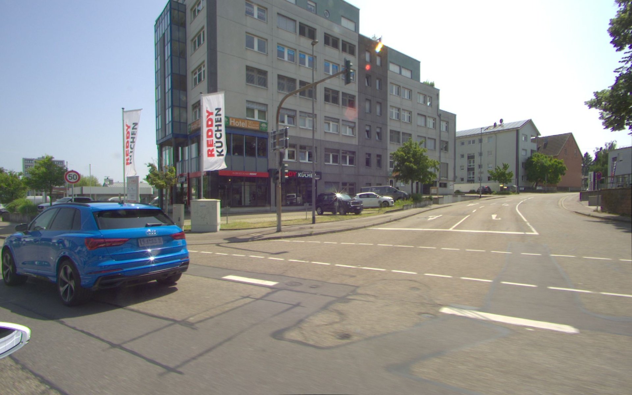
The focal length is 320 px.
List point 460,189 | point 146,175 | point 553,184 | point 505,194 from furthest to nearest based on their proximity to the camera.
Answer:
1. point 553,184
2. point 460,189
3. point 505,194
4. point 146,175

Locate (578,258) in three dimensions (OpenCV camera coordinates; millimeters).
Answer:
(6926, 1399, 8536)

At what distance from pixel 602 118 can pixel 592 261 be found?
2072 cm

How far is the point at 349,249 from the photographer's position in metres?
10.6

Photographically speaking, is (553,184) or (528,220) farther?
(553,184)

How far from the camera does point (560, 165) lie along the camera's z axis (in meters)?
66.2

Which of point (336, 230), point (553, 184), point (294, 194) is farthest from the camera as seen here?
point (553, 184)

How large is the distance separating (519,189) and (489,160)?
845 centimetres

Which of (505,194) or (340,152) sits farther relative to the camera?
(505,194)

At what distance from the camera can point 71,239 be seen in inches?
198

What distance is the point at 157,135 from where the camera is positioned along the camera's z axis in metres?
36.1

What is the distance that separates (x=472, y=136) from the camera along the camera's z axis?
73.9m

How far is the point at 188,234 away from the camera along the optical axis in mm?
5490

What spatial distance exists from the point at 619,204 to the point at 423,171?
1623 centimetres

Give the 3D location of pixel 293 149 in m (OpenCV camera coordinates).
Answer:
(-2.31, -5.31, 33.18)

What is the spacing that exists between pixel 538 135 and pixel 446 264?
81.2 m

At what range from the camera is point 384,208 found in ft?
96.2

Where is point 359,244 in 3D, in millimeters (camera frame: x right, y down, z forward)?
(1558, 1428, 11635)

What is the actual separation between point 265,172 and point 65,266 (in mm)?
26041

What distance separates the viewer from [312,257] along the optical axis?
9.16 meters

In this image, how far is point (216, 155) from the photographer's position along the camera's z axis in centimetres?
1776

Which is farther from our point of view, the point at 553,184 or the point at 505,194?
the point at 553,184

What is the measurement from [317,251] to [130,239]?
20.4 feet
